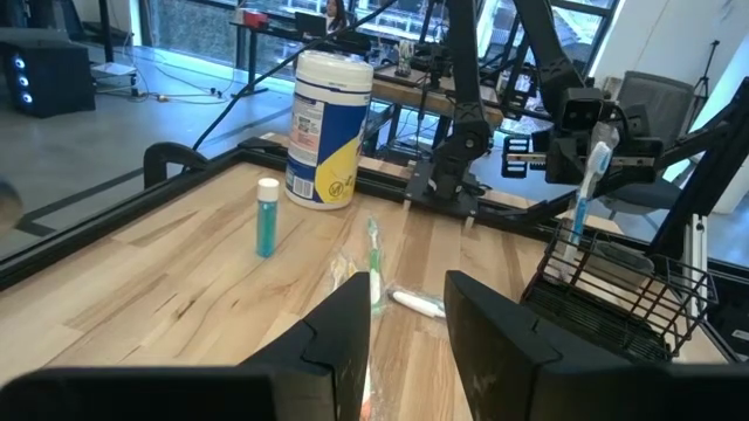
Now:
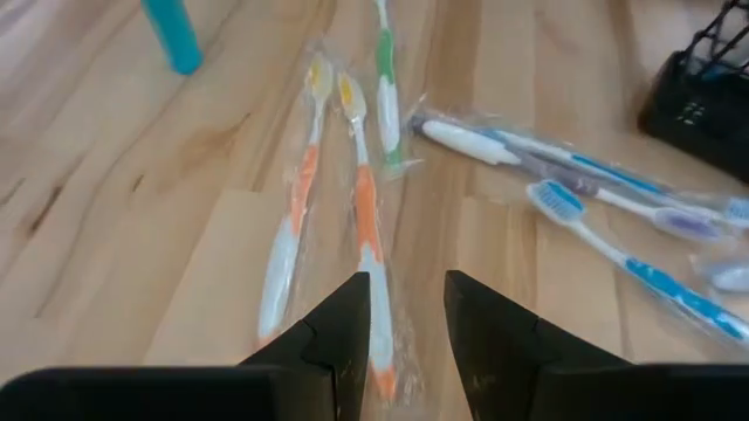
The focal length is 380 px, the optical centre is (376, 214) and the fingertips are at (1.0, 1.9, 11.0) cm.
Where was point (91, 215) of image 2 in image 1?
[209, 315]
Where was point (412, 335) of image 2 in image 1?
[381, 392]
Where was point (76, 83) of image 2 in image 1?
[207, 254]
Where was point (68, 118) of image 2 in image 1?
[201, 269]
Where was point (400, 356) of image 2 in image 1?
[374, 396]
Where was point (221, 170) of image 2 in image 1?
[280, 302]
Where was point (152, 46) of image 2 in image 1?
[251, 241]
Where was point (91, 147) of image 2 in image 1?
[212, 284]
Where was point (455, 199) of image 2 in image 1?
[410, 331]
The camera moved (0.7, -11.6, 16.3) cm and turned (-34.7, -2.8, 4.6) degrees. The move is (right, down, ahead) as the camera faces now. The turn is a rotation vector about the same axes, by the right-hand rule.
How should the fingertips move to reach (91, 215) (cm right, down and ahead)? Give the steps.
In image 1: (209, 315)
Lens distortion: small
Corrected for the turn = (209, 315) rotated by (34.7, 2.8, -4.6) degrees = (228, 90)
Shift in x = 228 - 91 = 137 px
Pixels from centre = 228 - 376 = -148 px
Depth = (focal length * move right - pixels from centre * move ahead) / shift = (380 * 0.7 - (-148) * 16.3) / 137 = (266 - (-2412.4)) / 137 = 2678.4 / 137 = 19.6 cm
Right of the camera ~ -14.9 cm
Down from the camera ~ 0.1 cm
From the fingertips = (right, down, depth) - fingertips = (-14.9, 0.1, 19.6) - (1.0, 1.9, 11.0) = (-15.9, -1.8, 8.6) cm
Between the fingers? no
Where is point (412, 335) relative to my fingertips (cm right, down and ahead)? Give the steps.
In image 1: (381, 392)
Lens distortion: small
Corrected for the turn = (381, 392) rotated by (34.7, 2.8, -4.6) degrees = (403, 148)
Shift in y = 148 - 335 = -187 px
Pixels from centre = 148 - 214 = -66 px
Depth = (focal length * move down - pixels from centre * move ahead) / shift = (380 * (-11.6) - (-66) * 16.3) / (-187) = (-4408 - (-1075.8)) / (-187) = -3332.2 / (-187) = 17.8 cm
Right of the camera = (x - centre x) * depth / focal length = (412 - 376) * 17.8 / 380 = 1.7 cm
Down from the camera = (y - centre y) * depth / focal length = (335 - 214) * 17.8 / 380 = 5.7 cm
From the fingertips = (right, down, depth) - fingertips = (1.7, 5.7, 17.8) - (1.0, 1.9, 11.0) = (0.7, 3.8, 6.8) cm
Between the fingers? no
